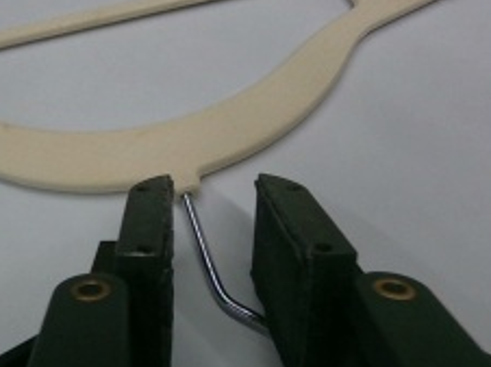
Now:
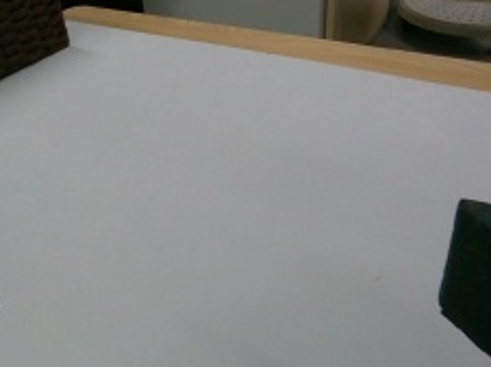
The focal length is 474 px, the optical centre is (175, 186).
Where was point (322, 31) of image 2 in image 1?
out of view
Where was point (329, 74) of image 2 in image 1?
out of view
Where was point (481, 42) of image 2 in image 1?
out of view
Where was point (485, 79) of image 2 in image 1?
out of view
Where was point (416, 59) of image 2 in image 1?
out of view
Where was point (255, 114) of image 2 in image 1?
out of view
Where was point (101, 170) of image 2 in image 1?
out of view
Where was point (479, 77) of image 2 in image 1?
out of view
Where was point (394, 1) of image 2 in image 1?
out of view
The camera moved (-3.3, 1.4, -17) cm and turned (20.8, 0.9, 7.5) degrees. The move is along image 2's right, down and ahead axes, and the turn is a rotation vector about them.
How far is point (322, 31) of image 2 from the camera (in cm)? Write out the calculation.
Match in image 1: out of view, so can't triangulate
Depth ≈ 151.5 cm
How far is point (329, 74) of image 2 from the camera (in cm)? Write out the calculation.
Match in image 1: out of view, so can't triangulate
Depth ≈ 42.0 cm
